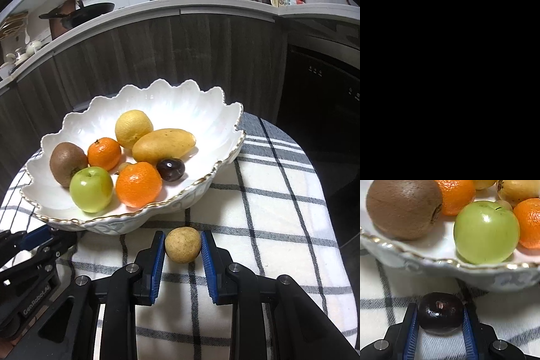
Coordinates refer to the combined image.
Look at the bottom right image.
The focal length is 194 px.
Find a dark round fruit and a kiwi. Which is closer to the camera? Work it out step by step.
Dark round fruit: pixel (440, 313), depth ≈ 10.7 cm
Kiwi: pixel (403, 203), depth ≈ 12.7 cm
Comparison: 10.7 < 12.7
Closer to the camera: dark round fruit
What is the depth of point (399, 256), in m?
0.083
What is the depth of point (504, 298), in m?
0.139
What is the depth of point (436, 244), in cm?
16.4
